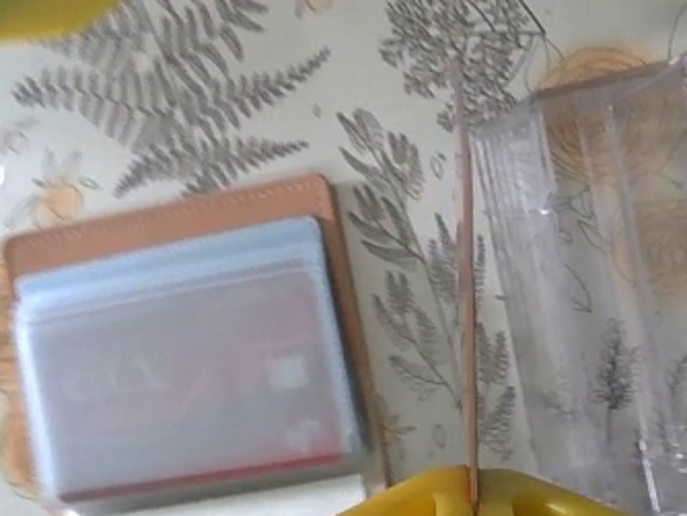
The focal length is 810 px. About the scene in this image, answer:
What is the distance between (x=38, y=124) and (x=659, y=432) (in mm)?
209

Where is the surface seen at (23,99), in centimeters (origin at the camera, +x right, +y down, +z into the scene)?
(-9.9, -5.0, 26.4)

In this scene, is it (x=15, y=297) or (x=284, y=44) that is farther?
(x=15, y=297)

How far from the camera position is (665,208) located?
0.216 metres

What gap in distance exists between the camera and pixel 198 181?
0.251 meters

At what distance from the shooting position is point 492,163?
0.228 m

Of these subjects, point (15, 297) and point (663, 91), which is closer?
point (663, 91)

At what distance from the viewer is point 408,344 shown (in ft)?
0.779

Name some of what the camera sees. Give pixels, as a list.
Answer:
- red card (467,286)

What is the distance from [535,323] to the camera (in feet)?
0.742

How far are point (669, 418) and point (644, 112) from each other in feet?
0.285

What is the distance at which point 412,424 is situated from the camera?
0.238 m

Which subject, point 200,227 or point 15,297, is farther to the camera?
point 15,297

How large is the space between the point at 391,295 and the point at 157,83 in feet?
0.317

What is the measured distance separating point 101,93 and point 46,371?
84mm

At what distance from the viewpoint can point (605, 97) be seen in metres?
0.219

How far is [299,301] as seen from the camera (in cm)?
22.9

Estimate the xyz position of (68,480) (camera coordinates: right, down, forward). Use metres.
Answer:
(-0.077, 0.063, 0.248)
